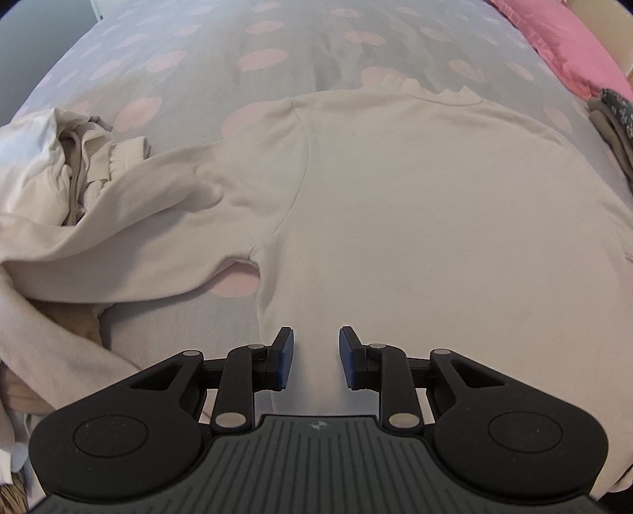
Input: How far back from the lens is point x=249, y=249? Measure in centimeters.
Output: 22.0 centimeters
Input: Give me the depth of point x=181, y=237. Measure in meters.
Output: 0.226 meters
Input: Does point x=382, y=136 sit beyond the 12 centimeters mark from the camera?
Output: yes
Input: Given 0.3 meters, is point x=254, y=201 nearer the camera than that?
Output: yes
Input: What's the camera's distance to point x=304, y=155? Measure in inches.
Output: 10.2 inches
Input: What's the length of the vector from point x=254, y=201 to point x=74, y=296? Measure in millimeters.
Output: 164 millimeters
